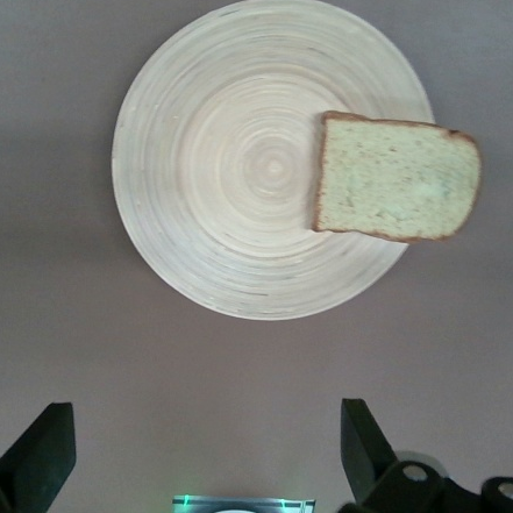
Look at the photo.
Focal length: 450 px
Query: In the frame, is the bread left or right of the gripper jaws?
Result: Right.
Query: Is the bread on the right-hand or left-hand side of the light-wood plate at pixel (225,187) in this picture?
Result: Right.
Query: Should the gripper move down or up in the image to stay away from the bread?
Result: Down.
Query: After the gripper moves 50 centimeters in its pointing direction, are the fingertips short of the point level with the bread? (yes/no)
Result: No.
